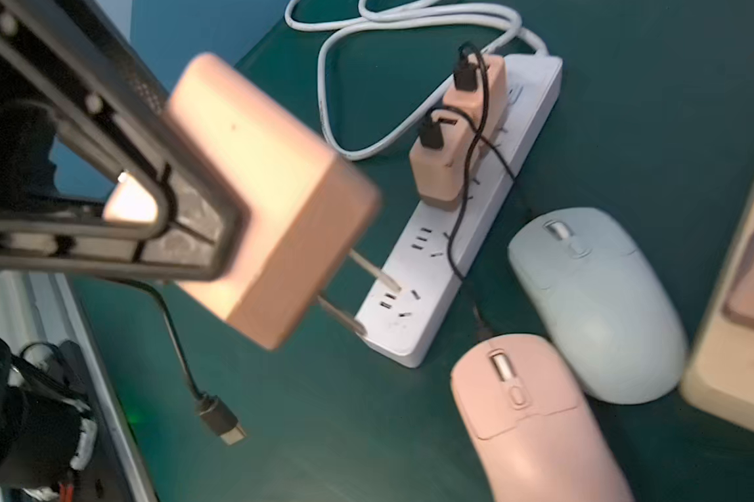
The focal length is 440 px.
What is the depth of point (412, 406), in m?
0.275
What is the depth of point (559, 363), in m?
0.226
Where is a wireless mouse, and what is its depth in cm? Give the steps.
Location: (582, 268)
Edge pixels: (551, 213), (654, 398)
Size in the image = √((654 − 551)² + (398 − 213)²) = 212 px
True size ≈ 10.9 cm
Distance = focal length × true size / size in the image = 440 × 10.9 / 212 = 22.6 cm
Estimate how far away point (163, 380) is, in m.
0.366
